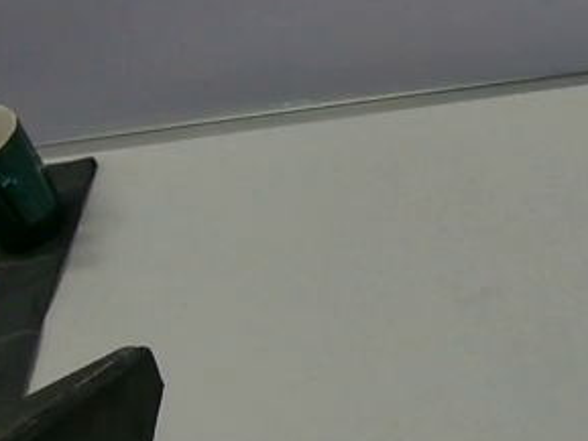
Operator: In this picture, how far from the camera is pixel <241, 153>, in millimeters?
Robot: ~768 millimeters
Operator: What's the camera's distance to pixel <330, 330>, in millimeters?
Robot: ~588 millimeters
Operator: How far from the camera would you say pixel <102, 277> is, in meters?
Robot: ~0.691 meters
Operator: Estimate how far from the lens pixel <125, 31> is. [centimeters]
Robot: ~77.8 centimeters
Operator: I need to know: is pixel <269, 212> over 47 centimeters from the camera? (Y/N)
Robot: Y
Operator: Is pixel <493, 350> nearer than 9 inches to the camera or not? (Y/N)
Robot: N
